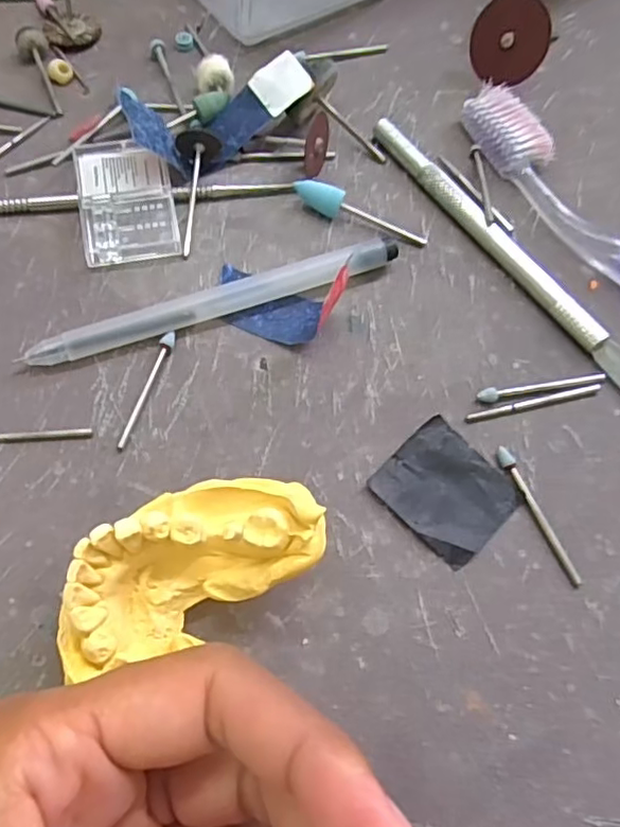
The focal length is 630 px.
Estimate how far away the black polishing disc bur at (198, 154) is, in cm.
22.2
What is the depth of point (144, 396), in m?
0.19
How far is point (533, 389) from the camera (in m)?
0.20
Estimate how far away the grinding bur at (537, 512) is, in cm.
17.9
